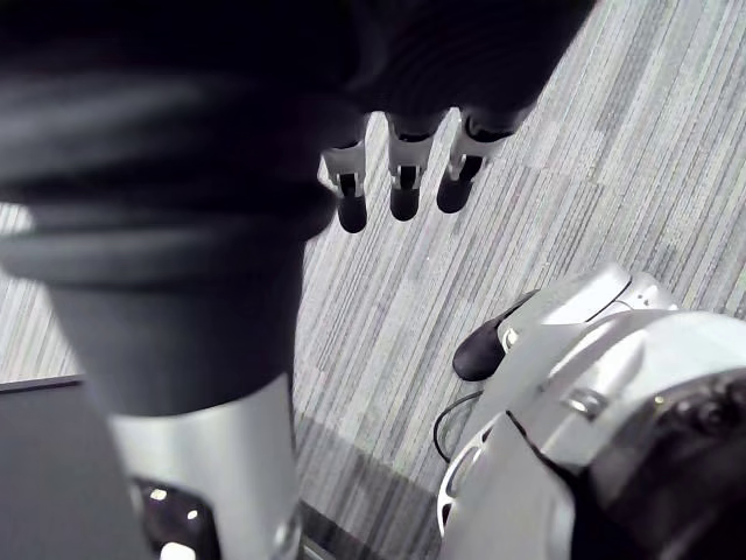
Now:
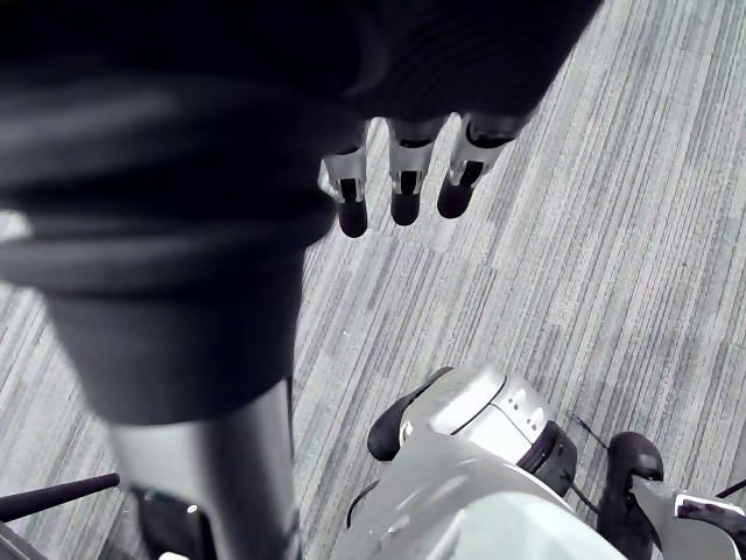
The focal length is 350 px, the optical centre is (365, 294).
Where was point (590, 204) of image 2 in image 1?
[723, 106]
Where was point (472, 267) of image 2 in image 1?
[574, 184]
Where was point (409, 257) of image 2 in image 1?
[500, 175]
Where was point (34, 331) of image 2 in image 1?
hidden
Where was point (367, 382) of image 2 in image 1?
[452, 306]
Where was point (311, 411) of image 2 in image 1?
[395, 333]
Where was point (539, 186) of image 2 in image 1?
[661, 85]
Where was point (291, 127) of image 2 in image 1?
on the gripper
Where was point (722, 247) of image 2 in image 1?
out of view
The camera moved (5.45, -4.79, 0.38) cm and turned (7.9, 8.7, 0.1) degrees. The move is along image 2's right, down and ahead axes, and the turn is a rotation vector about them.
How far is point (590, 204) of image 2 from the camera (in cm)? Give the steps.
In image 1: (723, 106)
Lens distortion: too large to triangulate
Depth by eye ~ 60.8 cm
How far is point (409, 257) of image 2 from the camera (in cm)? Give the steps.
In image 1: (500, 175)
Lens distortion: small
Without the rotation = (500, 175) rotated by (-7.9, -8.7, -0.1) degrees = (438, 231)
Parallax in x = 438 - 409 = 29 px
Pixels from centre = 438 - 365 = 73 px
Depth = (focal length * move right - pixels from centre * move ahead) / parallax = (350 * 5.45 - 73 * 0.38) / 29 = (1907.5 - 27.74) / 29 = 1879.76 / 29 = 64.8 cm
